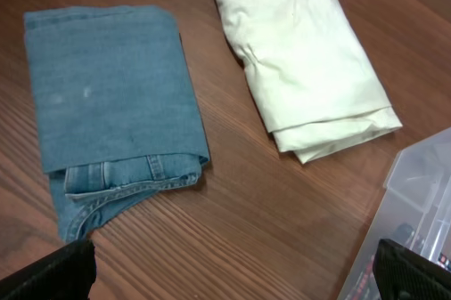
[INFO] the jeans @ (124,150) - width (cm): 17.5
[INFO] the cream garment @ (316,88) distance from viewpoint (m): 0.366
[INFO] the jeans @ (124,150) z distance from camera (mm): 306
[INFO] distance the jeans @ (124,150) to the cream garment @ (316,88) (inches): 9.5
